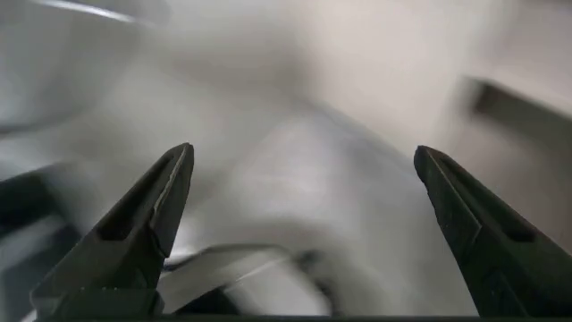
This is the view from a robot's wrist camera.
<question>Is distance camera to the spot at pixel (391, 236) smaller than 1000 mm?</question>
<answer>Yes.</answer>
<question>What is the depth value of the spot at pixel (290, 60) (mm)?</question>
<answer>738 mm.</answer>
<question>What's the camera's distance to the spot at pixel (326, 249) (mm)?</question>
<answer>740 mm.</answer>
